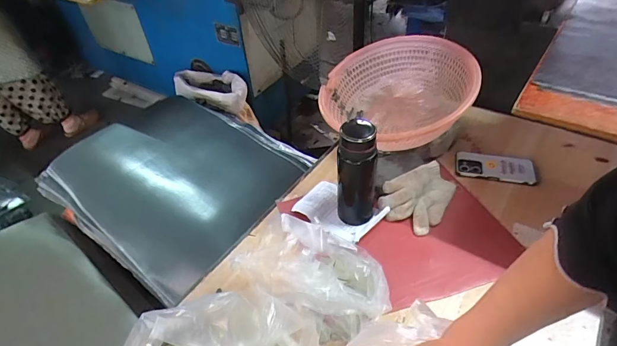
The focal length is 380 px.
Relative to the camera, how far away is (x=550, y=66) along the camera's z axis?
2.344 ft

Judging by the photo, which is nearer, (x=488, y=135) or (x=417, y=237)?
(x=417, y=237)

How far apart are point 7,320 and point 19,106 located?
1.767m

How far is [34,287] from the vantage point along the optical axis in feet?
3.798

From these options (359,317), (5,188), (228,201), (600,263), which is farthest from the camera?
(5,188)

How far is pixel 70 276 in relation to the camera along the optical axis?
121.1cm

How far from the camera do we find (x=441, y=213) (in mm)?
814

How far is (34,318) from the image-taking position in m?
1.063

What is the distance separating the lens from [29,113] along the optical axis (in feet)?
7.786

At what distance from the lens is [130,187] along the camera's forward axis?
1325 mm

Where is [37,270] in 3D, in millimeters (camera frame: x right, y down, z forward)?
(-864, 311, 1224)

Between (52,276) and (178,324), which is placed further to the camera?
(52,276)

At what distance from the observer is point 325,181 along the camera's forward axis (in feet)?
2.929

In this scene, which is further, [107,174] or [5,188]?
[5,188]

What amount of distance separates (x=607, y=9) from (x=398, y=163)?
23.64 inches

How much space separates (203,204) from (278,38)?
0.966 m

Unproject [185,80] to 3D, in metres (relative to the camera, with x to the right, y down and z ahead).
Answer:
(-0.637, -0.480, 1.995)

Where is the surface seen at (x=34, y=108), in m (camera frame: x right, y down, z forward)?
(-1.672, -0.396, 2.337)

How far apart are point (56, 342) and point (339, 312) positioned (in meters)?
0.877

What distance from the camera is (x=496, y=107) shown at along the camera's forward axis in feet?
3.524

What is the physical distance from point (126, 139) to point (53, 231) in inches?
17.39

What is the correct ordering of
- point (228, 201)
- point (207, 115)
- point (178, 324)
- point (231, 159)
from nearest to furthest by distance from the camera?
1. point (178, 324)
2. point (228, 201)
3. point (231, 159)
4. point (207, 115)

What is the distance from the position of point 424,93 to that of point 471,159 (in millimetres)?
202
